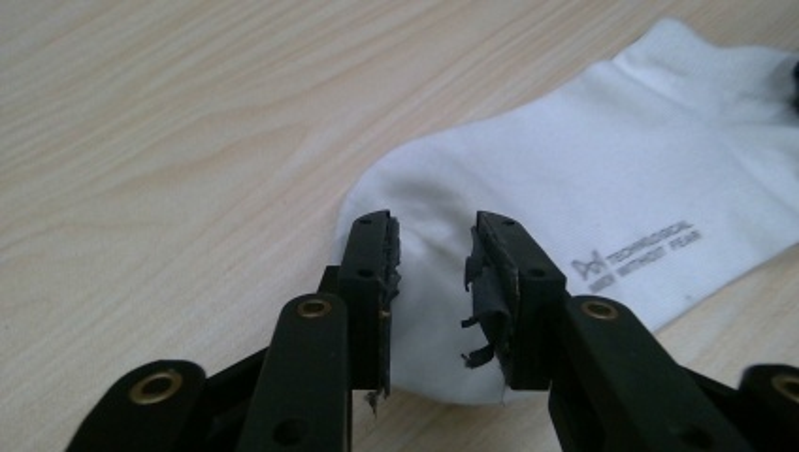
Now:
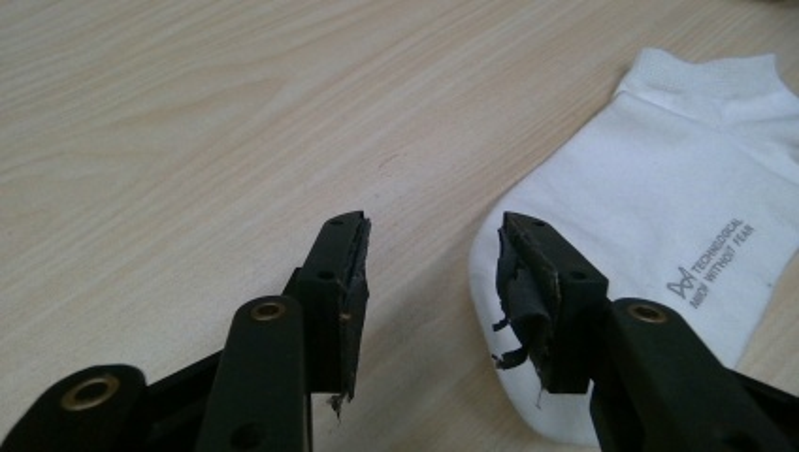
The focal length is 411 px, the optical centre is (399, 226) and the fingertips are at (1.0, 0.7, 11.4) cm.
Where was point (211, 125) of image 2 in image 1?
[227, 186]
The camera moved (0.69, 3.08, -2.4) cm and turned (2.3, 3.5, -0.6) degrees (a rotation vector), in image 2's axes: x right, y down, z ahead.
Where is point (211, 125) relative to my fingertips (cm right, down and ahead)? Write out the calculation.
In image 1: (227, 186)
Lens distortion: small
With the camera's turn undone = (227, 186) rotated by (-2.3, -3.5, 0.6) degrees = (198, 200)
Parallax in y = 200 − 125 = 75 px
Pixels from centre = 200 − 226 = -26 px
Depth = (focal length × move down − pixels from centre × move ahead) ÷ parallax = (411 × 3.08 − (-26) × (-2.4)) ÷ 75 = (1265.88 − 62.4) ÷ 75 = 1203.48 ÷ 75 = 16.0 cm
Right of the camera = (x − centre x) × depth ÷ focal length = (211 − 399) × 16.0 ÷ 411 = -7.3 cm
Down from the camera = (y − centre y) × depth ÷ focal length = (125 − 226) × 16.0 ÷ 411 = -3.9 cm
Offset = (right, down, depth) − fingertips = (-7.3, -3.9, 16.0) − (1.0, 0.7, 11.4) = (-8.3, -4.6, 4.6) cm
Between the fingers? no
